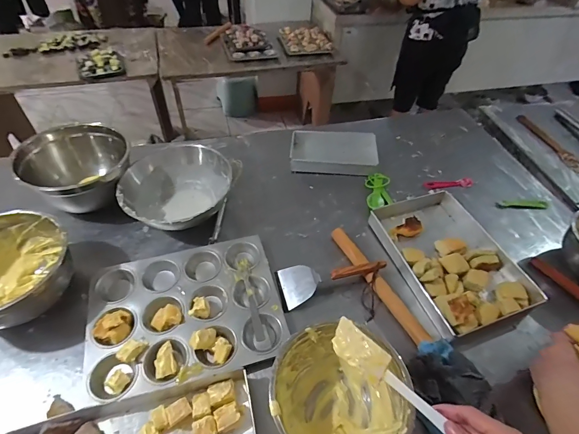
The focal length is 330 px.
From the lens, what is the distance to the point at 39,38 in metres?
1.630

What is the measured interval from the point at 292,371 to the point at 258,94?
2.121 metres

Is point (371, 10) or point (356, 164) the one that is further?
point (371, 10)

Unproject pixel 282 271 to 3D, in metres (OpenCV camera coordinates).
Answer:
(-0.015, 0.113, 0.682)

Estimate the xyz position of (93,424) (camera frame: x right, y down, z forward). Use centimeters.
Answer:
(-29.3, 30.9, 49.2)

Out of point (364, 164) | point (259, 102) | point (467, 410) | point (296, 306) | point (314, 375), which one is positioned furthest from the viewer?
point (259, 102)

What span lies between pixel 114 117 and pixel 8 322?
2.143 m

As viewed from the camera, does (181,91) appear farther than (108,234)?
Yes

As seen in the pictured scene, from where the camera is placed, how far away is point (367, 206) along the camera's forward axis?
0.805 metres

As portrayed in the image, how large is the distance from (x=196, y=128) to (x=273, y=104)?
0.566 metres

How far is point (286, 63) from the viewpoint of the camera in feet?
5.716

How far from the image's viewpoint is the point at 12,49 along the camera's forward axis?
160.1 centimetres

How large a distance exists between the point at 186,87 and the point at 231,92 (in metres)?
0.385

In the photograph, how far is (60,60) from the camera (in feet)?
5.111

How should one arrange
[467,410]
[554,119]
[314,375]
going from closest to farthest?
[467,410], [314,375], [554,119]

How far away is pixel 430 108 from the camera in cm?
202.9

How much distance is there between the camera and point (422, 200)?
2.647ft

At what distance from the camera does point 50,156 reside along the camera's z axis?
72.0 centimetres

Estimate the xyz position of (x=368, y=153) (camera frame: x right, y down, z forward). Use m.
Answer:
(0.213, -0.171, 0.886)

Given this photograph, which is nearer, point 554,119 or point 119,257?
point 119,257

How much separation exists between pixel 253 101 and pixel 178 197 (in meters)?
1.725

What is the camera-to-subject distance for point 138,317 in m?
0.593

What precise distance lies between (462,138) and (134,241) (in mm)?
983
